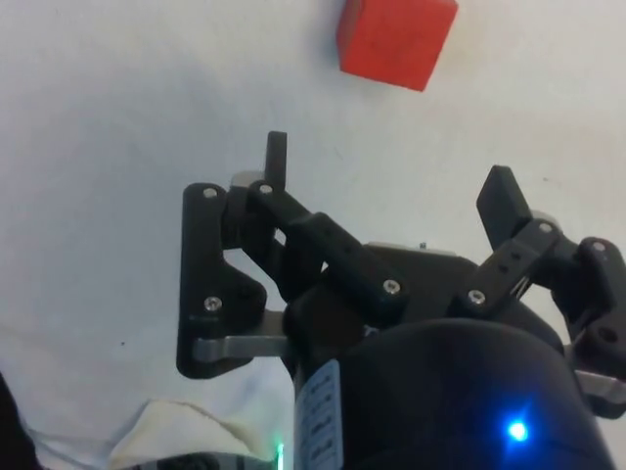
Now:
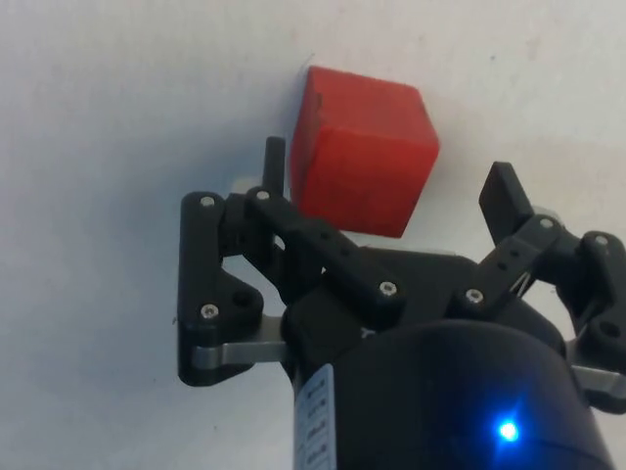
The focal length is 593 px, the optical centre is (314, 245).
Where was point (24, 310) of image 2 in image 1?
[109, 168]
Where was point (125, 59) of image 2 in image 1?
out of view
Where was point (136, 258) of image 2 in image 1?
[205, 123]
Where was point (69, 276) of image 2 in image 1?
[150, 137]
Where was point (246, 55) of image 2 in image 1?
out of view
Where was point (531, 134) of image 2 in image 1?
[531, 26]
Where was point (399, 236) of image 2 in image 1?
[422, 89]
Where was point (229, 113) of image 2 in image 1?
out of view
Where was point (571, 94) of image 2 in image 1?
out of view
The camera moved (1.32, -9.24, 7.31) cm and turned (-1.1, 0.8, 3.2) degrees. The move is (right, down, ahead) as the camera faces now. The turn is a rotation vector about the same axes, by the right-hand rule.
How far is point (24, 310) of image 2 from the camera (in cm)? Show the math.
Same point in image 1: (109, 168)
Lens distortion: small
With the camera's turn undone = (109, 168) rotated by (1.1, -0.8, -3.2) degrees = (95, 168)
Shift in y = 168 - 310 = -142 px
Pixels from centre = 168 - 245 = -77 px
Depth = (focal length * move down - pixels from centre * move ahead) / shift = (593 * (-9.24) - (-77) * 7.31) / (-142) = (-5479.32 - (-562.87)) / (-142) = -4916.45 / (-142) = 34.6 cm
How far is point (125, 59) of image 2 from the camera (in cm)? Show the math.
Same point in image 1: out of view, so can't triangulate
Depth ≈ 25.1 cm
